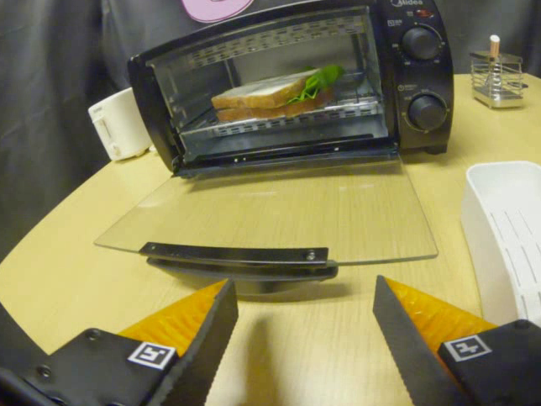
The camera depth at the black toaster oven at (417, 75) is 195 mm.
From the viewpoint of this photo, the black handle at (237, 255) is 160 mm away.
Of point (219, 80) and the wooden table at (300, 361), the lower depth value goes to the wooden table at (300, 361).
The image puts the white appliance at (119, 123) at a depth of 511 mm.
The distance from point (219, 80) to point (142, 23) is 638 mm.
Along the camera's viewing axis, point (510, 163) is 149 mm out.
